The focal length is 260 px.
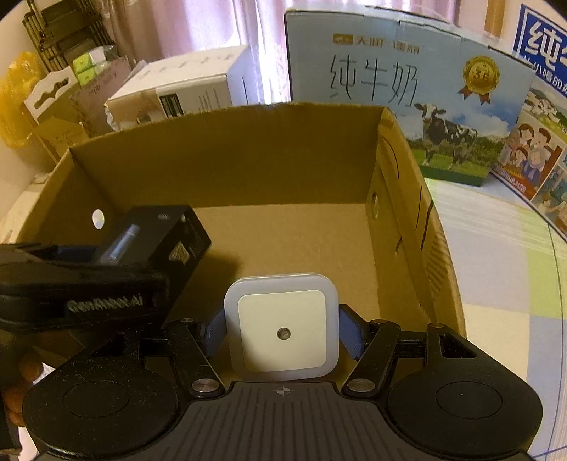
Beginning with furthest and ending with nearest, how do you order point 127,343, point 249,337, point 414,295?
point 414,295 → point 249,337 → point 127,343

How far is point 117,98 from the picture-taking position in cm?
25.9

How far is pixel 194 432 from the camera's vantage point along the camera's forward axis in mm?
41

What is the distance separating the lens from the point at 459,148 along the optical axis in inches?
10.01

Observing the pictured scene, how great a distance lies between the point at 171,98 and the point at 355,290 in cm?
29.7

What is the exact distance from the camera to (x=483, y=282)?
0.23 m

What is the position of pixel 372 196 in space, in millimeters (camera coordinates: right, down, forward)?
(90, -50, 257)

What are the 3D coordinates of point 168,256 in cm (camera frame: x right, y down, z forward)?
(-7.7, 0.7, 16.5)

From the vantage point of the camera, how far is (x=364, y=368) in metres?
0.07

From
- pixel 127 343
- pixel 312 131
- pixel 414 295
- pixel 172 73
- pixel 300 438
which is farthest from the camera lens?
pixel 172 73

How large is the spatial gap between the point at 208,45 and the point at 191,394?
1446mm

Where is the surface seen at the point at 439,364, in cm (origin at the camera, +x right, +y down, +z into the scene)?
(4.4, 3.4, 6.1)

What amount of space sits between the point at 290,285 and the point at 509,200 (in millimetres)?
373

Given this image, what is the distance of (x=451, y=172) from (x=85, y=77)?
1.38m

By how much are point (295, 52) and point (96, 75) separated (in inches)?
38.04

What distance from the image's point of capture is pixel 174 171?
0.827ft

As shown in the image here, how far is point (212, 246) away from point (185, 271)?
4.10 inches

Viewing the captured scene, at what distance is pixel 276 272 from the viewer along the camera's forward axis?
0.26 m

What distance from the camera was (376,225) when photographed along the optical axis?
0.24 meters

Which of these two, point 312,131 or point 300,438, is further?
point 312,131

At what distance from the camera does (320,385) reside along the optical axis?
0.06 m

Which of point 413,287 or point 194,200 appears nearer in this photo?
point 413,287

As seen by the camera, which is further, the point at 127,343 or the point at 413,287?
the point at 413,287
